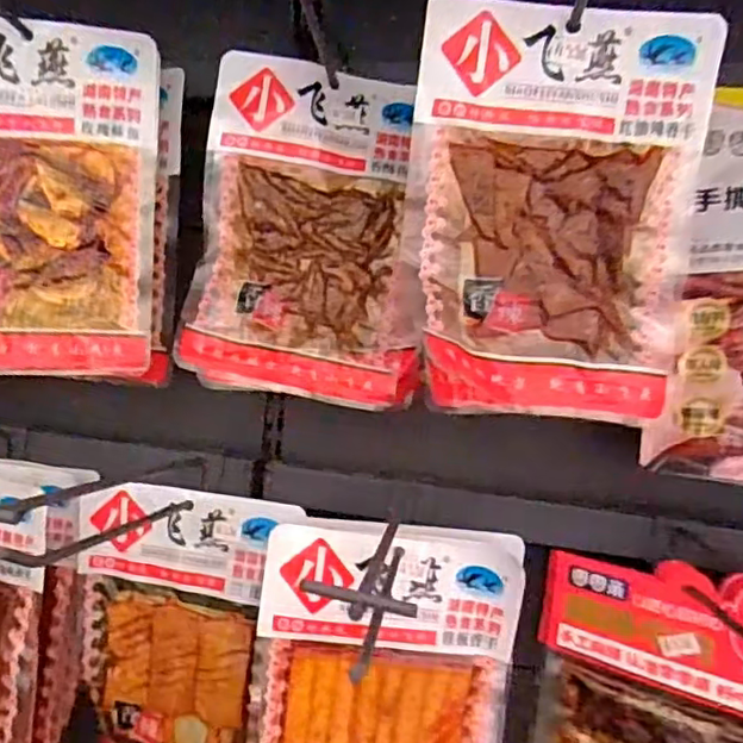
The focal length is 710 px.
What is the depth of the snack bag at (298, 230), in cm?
46.9
